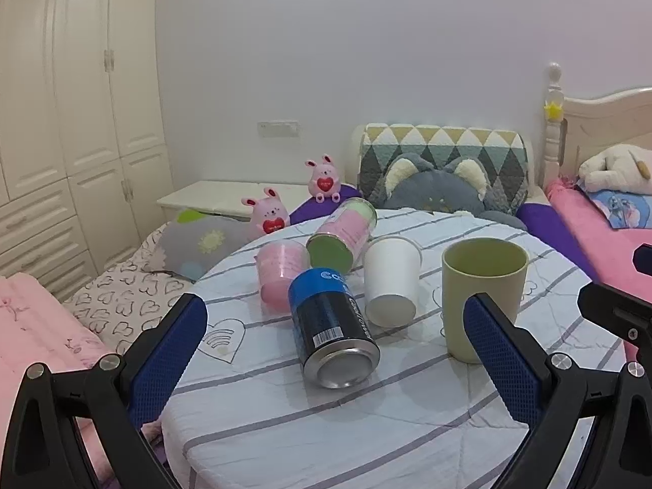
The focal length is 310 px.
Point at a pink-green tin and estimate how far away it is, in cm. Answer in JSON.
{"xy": [343, 237], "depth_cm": 39.0}
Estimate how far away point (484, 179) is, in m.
0.979
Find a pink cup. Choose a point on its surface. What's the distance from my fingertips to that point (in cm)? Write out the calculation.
Where the fingertips would meet: pixel (331, 287), depth ≈ 13.1 cm
Pink cup: pixel (281, 273), depth ≈ 33.0 cm
Ahead = object depth - fingertip depth = 33.0 - 13.1 = 19.9 cm
Right of the fingertips ≈ -5.5 cm
Down from the fingertips ≈ 3.8 cm
Total distance = sqrt(ahead^2 + right^2 + down^2) = sqrt(19.9^2 + (-5.5)^2 + 3.8^2) = 21.0 cm
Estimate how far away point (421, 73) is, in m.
1.176
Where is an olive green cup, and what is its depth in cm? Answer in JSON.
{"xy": [474, 282], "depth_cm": 21.5}
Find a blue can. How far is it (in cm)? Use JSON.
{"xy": [333, 333], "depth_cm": 22.8}
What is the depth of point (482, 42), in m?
1.021
